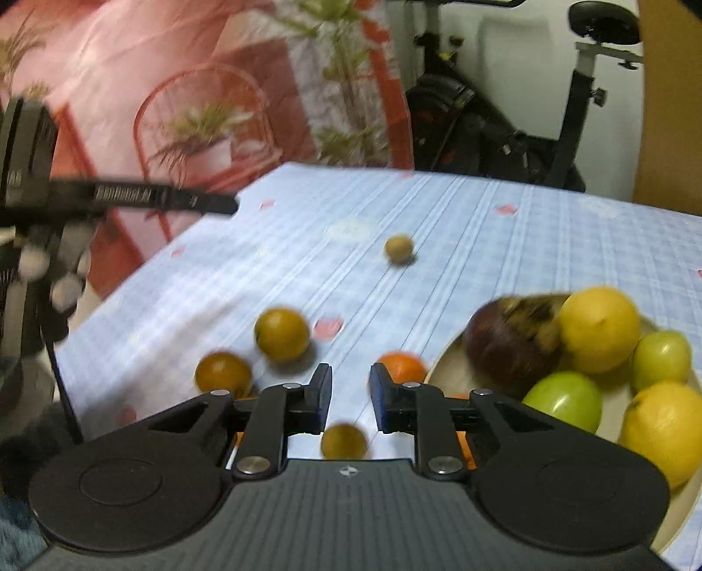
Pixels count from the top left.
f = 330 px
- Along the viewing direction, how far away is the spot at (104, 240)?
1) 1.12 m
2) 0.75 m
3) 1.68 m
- 2)
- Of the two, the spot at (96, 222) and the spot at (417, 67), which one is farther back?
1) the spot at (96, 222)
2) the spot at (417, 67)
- 2)
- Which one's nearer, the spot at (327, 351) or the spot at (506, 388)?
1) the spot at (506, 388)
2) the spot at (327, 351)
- 1)
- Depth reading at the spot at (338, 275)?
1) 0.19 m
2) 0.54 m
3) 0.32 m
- 3)
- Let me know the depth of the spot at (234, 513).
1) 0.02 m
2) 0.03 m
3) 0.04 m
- 3)
